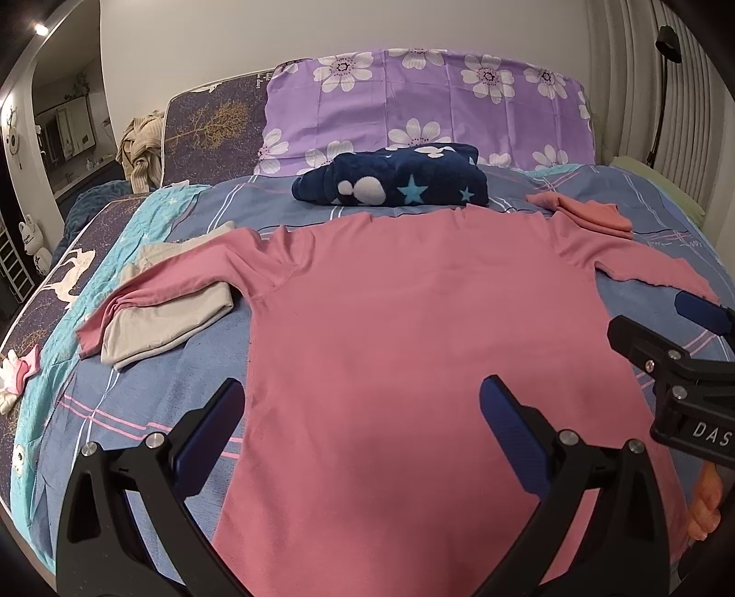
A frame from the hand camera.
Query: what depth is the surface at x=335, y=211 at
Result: about 490 millimetres
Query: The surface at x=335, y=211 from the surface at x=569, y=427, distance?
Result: about 468 millimetres
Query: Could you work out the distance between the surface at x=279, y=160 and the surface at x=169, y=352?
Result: about 857 millimetres
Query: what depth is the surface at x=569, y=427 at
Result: about 166 millimetres
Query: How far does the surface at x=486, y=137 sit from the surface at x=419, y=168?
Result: about 700 millimetres
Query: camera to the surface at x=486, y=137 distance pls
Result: about 890 millimetres
